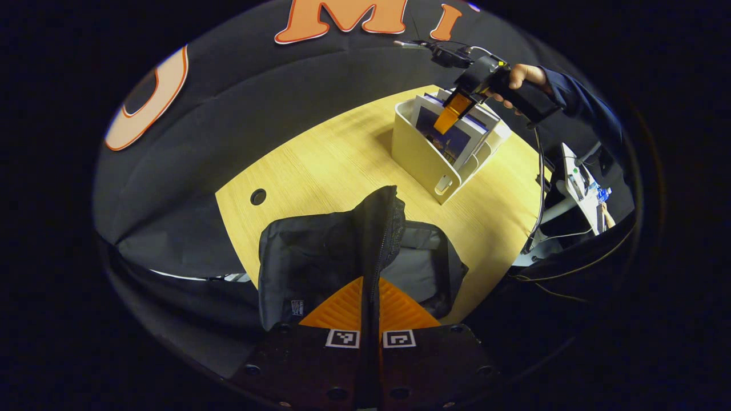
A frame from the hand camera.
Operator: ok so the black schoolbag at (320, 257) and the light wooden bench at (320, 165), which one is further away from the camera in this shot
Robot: the light wooden bench
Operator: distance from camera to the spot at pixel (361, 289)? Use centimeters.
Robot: 11.7 cm
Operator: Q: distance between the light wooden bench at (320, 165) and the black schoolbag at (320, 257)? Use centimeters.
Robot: 30.2 cm
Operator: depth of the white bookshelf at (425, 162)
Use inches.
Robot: 16.0 in
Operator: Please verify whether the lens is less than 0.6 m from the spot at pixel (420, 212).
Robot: yes
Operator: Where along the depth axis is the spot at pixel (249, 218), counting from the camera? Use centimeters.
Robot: 46.2 cm
